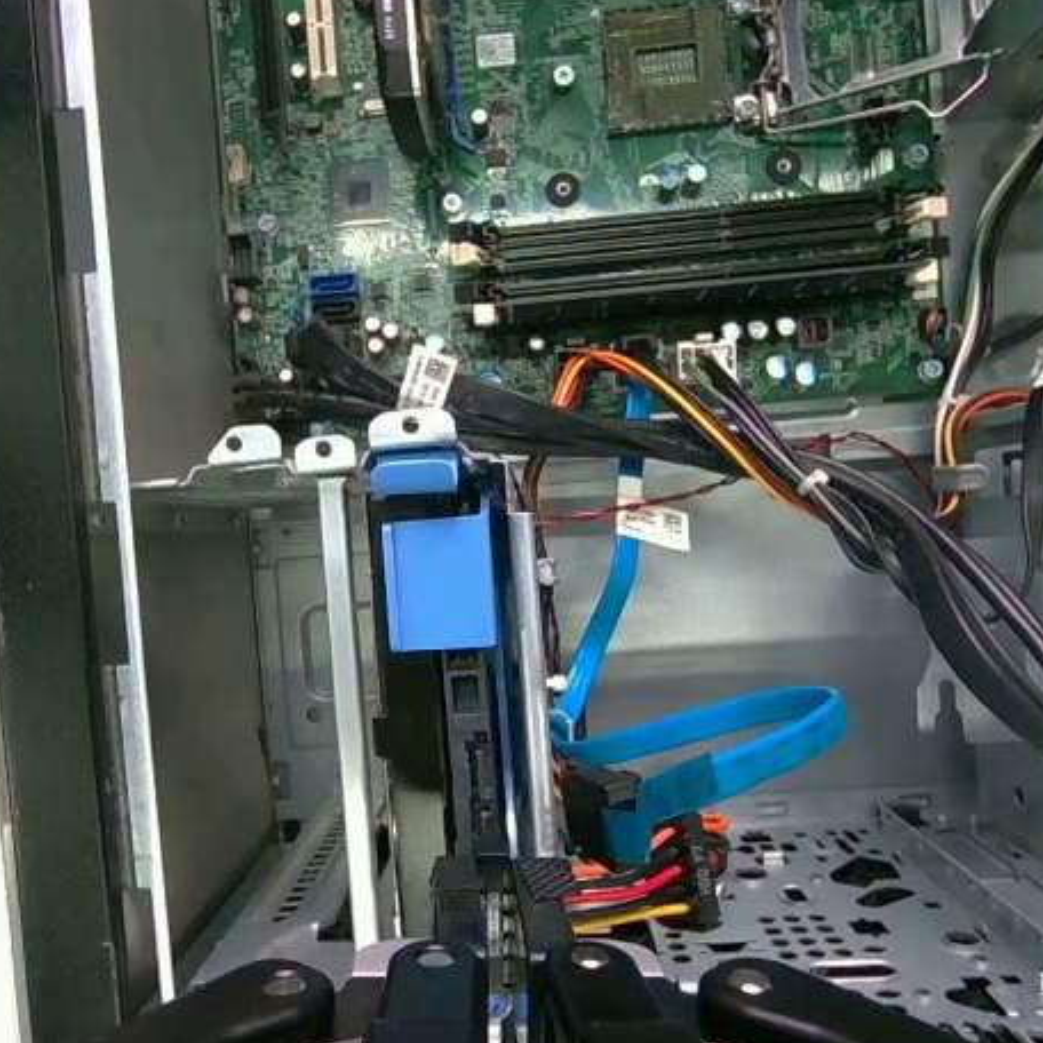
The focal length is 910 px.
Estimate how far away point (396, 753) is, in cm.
18.8
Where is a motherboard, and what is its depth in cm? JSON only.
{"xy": [502, 179], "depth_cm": 31.7}
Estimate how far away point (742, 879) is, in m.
0.283
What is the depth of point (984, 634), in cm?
21.1
